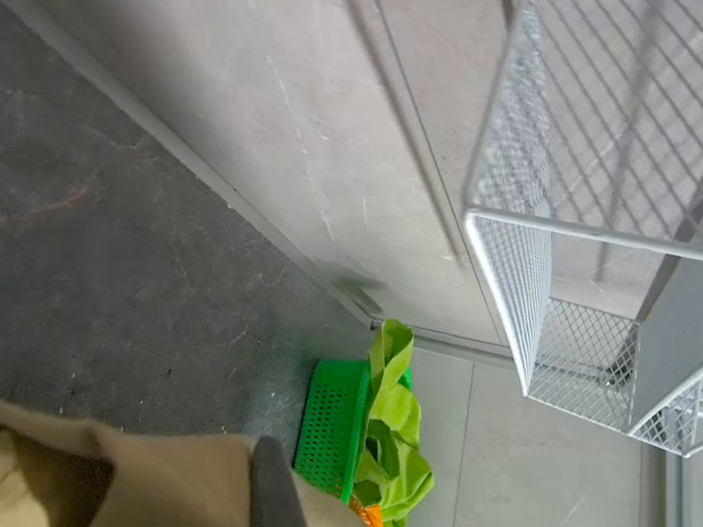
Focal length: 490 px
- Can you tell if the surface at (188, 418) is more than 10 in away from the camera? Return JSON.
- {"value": true}
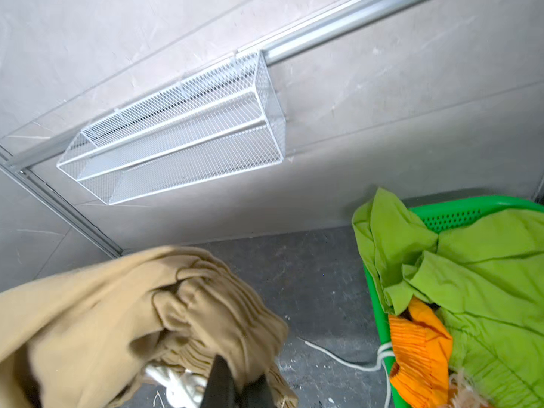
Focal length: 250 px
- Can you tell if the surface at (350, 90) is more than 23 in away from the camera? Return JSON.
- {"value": false}
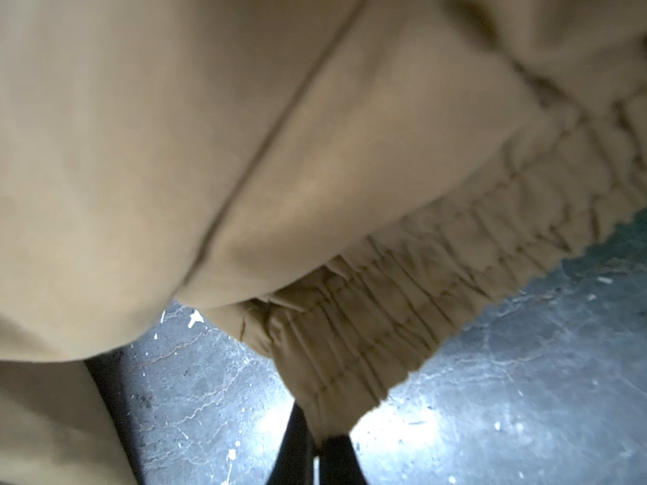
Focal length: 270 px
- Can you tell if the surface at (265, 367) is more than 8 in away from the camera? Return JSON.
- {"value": false}
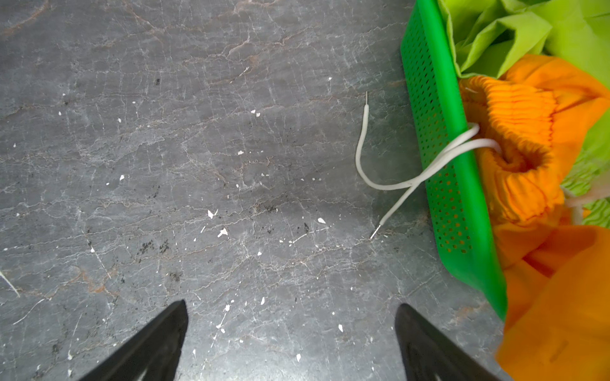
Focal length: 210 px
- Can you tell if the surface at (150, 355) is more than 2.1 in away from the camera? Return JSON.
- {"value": true}
